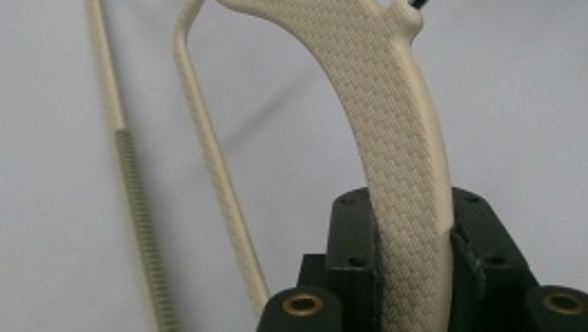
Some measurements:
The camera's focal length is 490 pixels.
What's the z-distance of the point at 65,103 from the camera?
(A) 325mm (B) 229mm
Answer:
B
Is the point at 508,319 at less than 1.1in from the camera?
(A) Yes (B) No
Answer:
B
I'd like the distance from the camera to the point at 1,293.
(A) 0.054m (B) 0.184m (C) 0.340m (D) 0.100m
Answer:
B
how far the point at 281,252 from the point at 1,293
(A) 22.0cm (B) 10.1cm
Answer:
B
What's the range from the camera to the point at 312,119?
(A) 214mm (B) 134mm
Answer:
A
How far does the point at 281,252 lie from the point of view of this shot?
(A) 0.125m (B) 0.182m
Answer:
B
